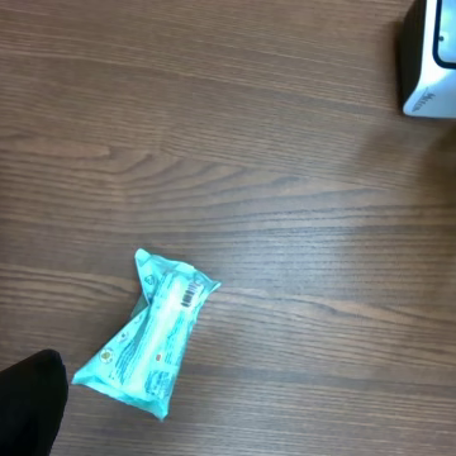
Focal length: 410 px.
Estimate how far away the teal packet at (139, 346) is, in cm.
33.3
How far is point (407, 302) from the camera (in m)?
0.421
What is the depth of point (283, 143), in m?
0.429
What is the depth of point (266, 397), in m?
0.381
